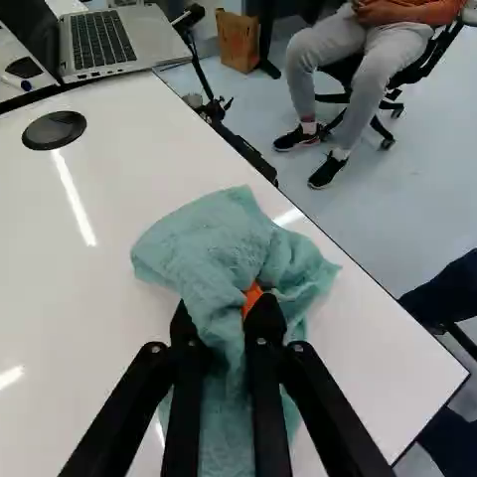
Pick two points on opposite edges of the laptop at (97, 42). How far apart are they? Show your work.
Actual size ≈ 25.9 cm
Opposite edges: (18, 40), (186, 46)
Apparent size = √((186 - 18)² + (46 - 40)²) = 168 px
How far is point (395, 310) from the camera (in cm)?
20.8
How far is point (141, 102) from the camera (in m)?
0.369
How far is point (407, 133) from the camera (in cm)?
153.6
